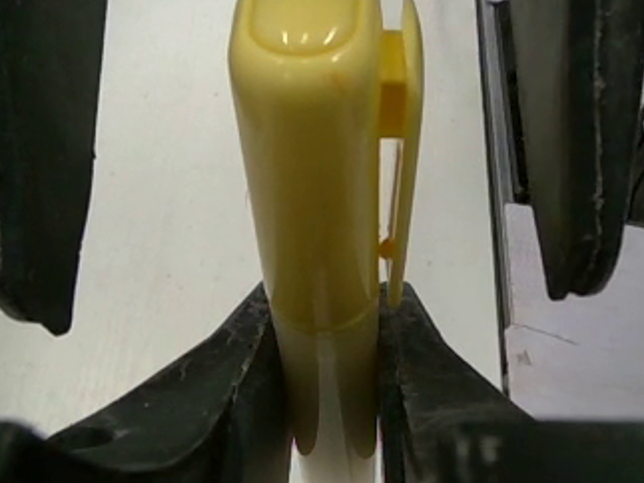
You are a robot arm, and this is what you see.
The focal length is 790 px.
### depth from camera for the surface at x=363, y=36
roughly 7.2 cm

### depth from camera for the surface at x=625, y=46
roughly 7.1 cm

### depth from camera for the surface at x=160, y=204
roughly 47.0 cm

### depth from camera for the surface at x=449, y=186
roughly 51.2 cm

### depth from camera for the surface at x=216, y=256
roughly 45.6 cm

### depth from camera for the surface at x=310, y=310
roughly 9.7 cm

